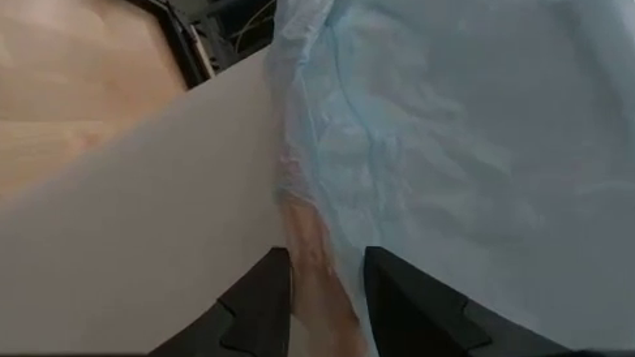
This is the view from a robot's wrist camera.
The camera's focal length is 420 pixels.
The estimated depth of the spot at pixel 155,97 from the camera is 51cm.
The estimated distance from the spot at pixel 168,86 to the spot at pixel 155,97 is 6cm.
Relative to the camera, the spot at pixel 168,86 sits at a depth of 56cm.
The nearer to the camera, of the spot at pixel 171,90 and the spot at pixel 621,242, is the spot at pixel 621,242.
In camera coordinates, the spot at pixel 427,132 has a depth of 13cm.
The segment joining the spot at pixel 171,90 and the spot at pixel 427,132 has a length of 50cm.
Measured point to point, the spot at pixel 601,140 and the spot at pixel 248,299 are 11cm apart.
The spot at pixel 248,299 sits 7cm from the camera.
